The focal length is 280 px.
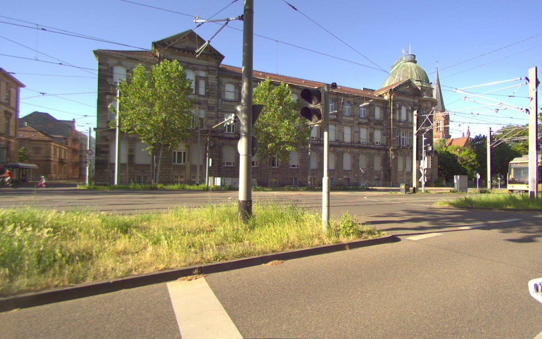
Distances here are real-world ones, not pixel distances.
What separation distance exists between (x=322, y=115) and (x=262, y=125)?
28060mm

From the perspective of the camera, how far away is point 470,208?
1218 centimetres

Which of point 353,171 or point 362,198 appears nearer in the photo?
point 362,198

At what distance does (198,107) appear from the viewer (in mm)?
37089

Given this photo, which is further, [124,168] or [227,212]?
[124,168]

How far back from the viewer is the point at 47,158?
2585 inches

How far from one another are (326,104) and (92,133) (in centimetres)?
3177

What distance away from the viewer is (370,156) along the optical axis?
50333mm

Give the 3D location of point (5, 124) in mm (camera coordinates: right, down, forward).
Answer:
(-43199, -7296, 44816)

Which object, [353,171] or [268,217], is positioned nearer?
[268,217]

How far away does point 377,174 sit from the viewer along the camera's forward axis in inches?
2020

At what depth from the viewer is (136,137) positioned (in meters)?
34.5

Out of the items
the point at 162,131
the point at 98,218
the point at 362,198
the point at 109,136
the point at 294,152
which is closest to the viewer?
the point at 98,218

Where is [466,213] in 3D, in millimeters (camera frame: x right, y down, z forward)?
(7544, 1564, 10851)

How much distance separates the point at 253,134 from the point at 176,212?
9.75 feet

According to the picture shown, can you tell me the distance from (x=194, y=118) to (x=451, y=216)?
3257cm

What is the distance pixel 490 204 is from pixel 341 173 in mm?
34559

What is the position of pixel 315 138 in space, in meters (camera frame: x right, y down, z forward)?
(7.02, -5.17, 45.74)

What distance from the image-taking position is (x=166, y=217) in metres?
6.97

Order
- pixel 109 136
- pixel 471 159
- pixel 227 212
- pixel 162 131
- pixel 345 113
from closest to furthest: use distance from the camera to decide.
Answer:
pixel 227 212, pixel 162 131, pixel 109 136, pixel 345 113, pixel 471 159

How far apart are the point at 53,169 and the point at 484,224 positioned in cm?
8537

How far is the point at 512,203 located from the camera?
1345 cm

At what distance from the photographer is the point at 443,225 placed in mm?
8059
